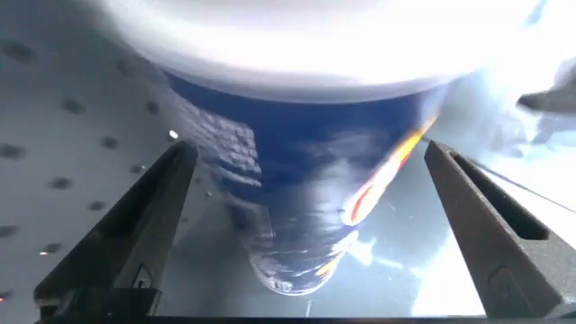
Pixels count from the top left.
[request] How far does the point at (58,96) lie from the point of view of this shot? Tell me briefly.
[reply] 11.5cm, roughly.
[request] How far away does the point at (201,185) sit from the point where this was shot? Tell me briefly.
[reply] The depth is 21.3cm.
[request] How far is the point at (70,66) from where the picture was taken? Tell me briefly.
[reply] The point at (70,66) sits about 11.4cm away.
[request] At what distance from the camera does the point at (30,216) appear? Tell me briefly.
[reply] Looks like 12.6cm.
[request] I'd like the distance from the camera to the point at (390,238). Tell me briefly.
[reply] It's about 21.2cm away.
[request] Work out how far the point at (233,248) is from the camera's viewpoint. Tell me briefly.
[reply] Roughly 20.4cm from the viewpoint.
[request] Work out how far the point at (19,192) is from the camera's viewpoint. Tell me briefly.
[reply] Approximately 11.8cm.
